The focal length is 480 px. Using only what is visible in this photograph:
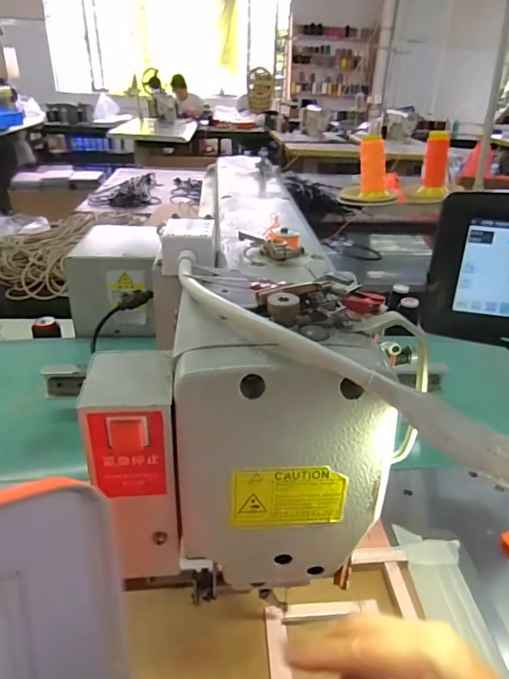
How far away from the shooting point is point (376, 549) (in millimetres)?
424

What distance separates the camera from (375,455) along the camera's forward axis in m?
0.24

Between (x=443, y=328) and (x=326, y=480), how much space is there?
27.3 cm

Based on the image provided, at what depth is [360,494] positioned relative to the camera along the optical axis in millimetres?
255

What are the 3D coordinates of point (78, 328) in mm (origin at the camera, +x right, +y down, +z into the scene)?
(-275, -17, 768)

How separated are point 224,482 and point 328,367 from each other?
8.0 cm

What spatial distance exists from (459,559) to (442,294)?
243 mm

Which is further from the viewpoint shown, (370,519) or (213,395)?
(370,519)

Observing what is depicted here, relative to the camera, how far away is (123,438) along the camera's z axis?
9.15 inches

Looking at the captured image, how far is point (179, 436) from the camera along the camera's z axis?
0.24 metres

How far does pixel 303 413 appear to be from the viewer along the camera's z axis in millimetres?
237

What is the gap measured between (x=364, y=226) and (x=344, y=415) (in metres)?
1.55

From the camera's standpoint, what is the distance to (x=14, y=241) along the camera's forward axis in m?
1.15

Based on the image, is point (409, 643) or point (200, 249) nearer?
point (409, 643)

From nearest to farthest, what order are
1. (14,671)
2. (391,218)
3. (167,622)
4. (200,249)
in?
1. (14,671)
2. (200,249)
3. (167,622)
4. (391,218)

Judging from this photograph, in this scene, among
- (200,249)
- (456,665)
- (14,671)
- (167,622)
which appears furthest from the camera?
(167,622)

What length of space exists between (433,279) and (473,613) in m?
0.29

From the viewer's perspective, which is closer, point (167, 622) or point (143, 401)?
point (143, 401)

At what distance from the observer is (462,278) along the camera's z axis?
0.45 meters

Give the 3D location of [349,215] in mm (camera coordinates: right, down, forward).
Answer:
(308, -397, 1558)

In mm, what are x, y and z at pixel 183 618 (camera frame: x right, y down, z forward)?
(-57, 225, 386)

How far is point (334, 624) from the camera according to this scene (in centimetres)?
28.1

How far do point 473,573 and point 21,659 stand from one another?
1.198 feet
